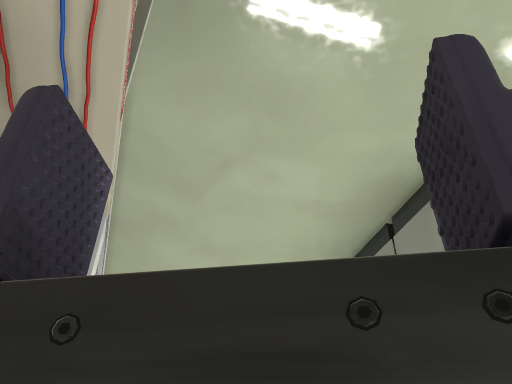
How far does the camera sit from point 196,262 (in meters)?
2.310

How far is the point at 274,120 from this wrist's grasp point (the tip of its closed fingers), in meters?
1.446

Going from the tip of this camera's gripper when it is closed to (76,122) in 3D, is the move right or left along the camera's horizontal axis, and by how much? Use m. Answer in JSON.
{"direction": "left", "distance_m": 0.048}

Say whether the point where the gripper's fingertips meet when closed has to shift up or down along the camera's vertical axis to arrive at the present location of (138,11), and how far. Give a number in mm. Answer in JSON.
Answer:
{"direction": "up", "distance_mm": 328}

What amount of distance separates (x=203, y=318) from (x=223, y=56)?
53.71 inches

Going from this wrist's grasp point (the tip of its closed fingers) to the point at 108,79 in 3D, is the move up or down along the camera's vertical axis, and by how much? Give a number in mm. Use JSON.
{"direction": "up", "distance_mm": 88}

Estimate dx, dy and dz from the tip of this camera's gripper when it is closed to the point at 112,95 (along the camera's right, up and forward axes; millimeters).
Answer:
(-142, 76, 332)

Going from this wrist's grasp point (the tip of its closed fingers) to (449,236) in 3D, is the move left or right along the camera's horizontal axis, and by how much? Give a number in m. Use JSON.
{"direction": "right", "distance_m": 0.048}

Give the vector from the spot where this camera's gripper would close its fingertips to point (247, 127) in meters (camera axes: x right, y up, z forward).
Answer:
(-0.027, 0.202, 1.454)

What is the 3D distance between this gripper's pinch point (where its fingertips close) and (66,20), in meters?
0.338

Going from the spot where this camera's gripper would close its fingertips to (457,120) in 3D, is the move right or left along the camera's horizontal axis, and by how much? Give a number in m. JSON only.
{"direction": "right", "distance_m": 0.045}

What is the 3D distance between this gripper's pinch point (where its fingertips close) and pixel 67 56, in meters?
0.359

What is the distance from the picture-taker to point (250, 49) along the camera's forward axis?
134.0 cm

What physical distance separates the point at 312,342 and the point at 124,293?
29 millimetres

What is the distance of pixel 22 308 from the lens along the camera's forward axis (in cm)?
7.1

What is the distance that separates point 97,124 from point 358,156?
4.335ft

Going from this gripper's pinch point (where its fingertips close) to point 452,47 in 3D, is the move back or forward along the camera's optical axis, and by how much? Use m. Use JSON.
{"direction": "back", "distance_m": 0.024}

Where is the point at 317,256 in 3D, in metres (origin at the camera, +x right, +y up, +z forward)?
(0.303, -0.318, 2.255)

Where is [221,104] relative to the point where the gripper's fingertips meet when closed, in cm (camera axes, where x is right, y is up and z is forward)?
(-11.1, 26.6, 137.4)

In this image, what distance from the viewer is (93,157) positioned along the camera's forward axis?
13.7 centimetres
